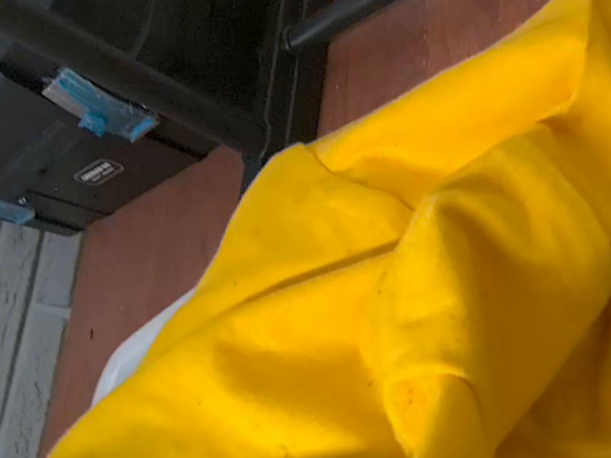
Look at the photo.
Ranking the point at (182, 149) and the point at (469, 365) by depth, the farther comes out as the point at (182, 149).
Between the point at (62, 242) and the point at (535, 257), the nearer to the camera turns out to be the point at (535, 257).
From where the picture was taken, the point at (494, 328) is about 13.1 cm away.
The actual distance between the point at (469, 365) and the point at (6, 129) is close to 55.0 cm.
